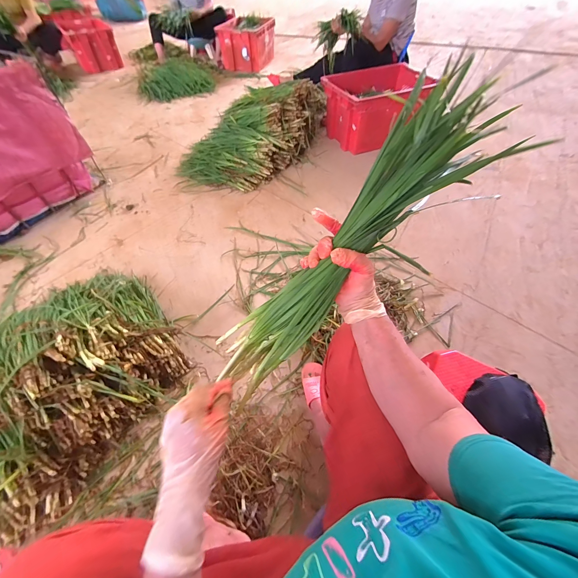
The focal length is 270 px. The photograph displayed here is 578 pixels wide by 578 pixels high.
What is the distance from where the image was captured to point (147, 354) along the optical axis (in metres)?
0.798

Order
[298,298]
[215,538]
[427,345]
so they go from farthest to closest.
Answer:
[427,345]
[215,538]
[298,298]

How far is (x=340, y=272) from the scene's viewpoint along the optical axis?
16.12 inches

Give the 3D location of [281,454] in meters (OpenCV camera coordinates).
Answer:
(-0.021, 0.460, 0.754)

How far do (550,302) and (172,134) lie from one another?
2290 mm

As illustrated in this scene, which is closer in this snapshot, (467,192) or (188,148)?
(467,192)

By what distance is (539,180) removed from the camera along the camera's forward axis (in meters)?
1.530

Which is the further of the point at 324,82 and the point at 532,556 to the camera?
the point at 324,82

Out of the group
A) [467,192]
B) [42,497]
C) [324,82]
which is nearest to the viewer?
[42,497]

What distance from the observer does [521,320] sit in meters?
1.017

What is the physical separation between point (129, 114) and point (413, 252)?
2318 mm

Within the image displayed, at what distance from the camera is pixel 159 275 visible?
1.134 m

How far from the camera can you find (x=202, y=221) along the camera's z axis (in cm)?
132.5

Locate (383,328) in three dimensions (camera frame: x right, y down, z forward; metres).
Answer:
(0.142, 0.060, 0.411)

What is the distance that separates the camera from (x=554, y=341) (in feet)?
3.211

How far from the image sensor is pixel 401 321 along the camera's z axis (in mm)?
980

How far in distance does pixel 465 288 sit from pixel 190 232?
1219mm

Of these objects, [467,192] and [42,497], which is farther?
[467,192]

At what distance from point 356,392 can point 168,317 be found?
2.600ft

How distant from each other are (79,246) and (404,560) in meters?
1.519

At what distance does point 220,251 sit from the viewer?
120.7 centimetres

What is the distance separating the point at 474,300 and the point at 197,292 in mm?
1092

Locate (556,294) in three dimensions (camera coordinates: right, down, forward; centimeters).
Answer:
(108.3, 2.4, 109.9)
